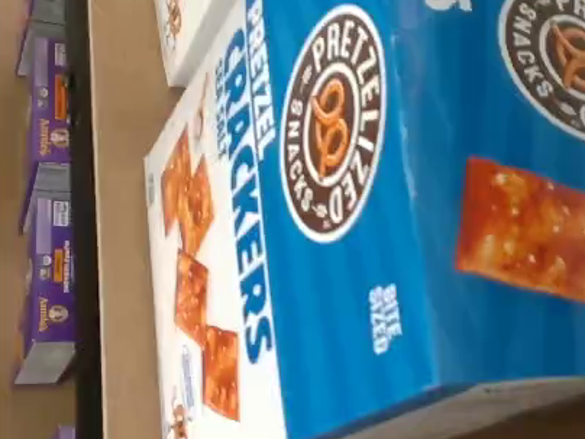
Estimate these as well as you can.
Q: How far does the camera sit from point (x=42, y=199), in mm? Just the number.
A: 838
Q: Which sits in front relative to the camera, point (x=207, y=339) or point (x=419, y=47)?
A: point (x=419, y=47)
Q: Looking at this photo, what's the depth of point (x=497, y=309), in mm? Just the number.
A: 161
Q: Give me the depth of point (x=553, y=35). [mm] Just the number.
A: 189
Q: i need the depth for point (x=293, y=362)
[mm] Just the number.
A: 221
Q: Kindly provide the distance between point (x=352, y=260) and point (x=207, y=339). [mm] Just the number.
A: 107
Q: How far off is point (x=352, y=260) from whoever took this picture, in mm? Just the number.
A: 193
